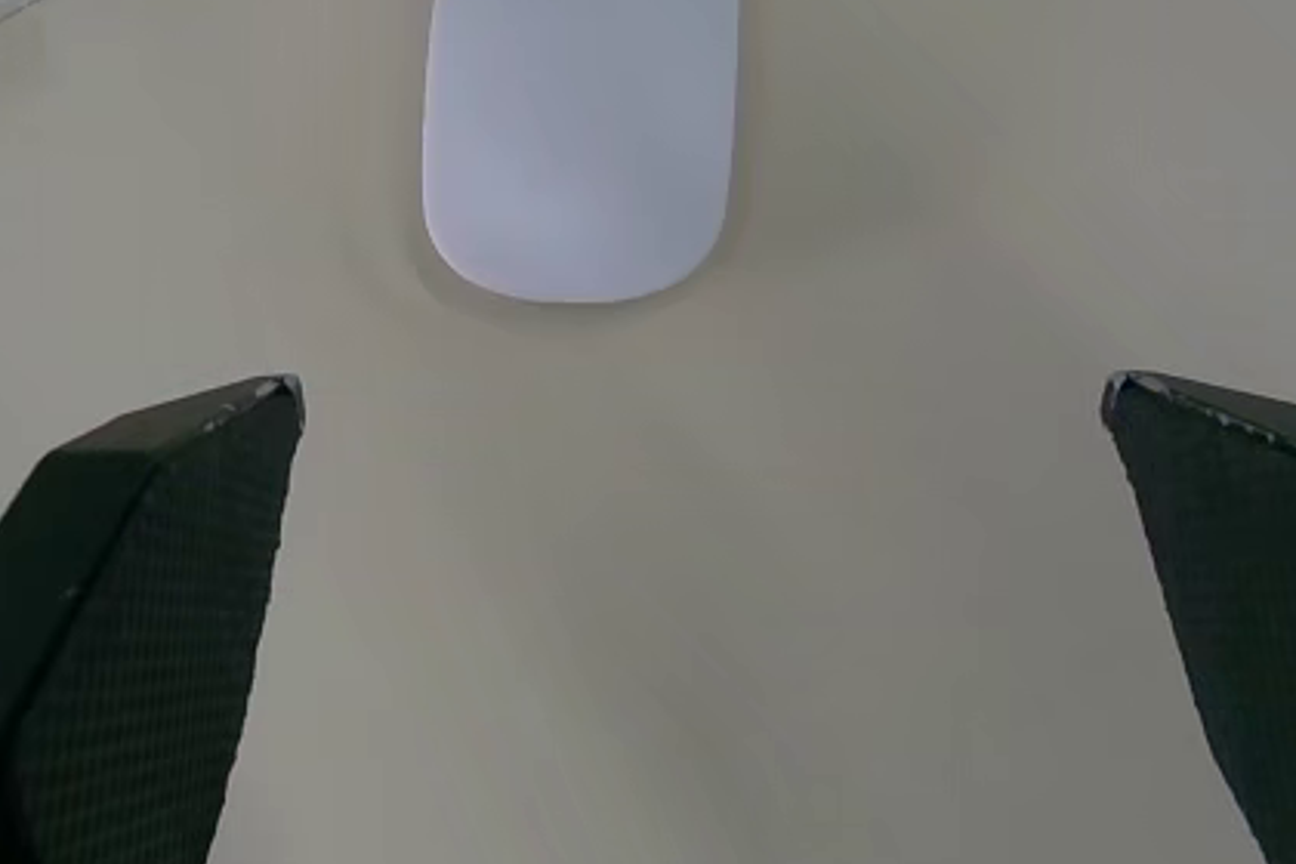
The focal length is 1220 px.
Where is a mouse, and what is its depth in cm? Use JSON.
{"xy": [584, 50], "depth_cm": 25.9}
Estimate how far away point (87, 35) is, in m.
0.290
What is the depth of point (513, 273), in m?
0.240
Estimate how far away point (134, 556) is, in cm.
6.8
